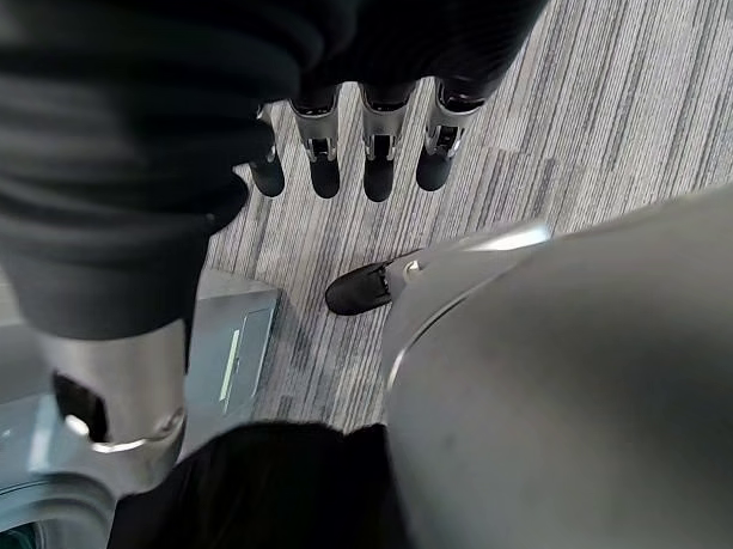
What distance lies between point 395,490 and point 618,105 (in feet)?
1.957

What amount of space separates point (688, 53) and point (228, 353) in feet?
2.274

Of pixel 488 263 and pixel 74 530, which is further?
pixel 74 530

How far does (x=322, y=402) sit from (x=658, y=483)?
518 millimetres

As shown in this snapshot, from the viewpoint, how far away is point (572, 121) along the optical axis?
20.68 inches

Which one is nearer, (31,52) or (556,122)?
(31,52)

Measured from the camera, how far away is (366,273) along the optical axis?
1.674 ft

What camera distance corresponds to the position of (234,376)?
1.442ft

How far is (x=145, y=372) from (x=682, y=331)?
96 mm

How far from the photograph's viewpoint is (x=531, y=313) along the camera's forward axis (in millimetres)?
67

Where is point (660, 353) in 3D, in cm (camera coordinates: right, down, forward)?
(5.2, 1.4, 6.9)

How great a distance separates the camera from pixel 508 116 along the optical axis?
52.9 cm

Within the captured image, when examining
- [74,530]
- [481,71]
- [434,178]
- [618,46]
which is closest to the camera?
[481,71]

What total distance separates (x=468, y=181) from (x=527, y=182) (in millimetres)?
79

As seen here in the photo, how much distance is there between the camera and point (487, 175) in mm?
529

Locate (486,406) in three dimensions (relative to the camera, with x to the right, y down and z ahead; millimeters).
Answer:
(20, 22, 64)

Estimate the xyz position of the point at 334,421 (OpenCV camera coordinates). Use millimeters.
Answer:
(-47, 214, 542)

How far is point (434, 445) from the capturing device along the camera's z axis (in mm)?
79

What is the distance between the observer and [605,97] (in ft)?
1.717

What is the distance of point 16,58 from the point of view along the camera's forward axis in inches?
1.47

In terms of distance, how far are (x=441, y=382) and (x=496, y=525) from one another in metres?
0.028

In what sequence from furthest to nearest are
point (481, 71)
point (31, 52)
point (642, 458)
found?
1. point (481, 71)
2. point (642, 458)
3. point (31, 52)

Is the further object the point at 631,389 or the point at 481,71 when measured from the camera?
the point at 481,71
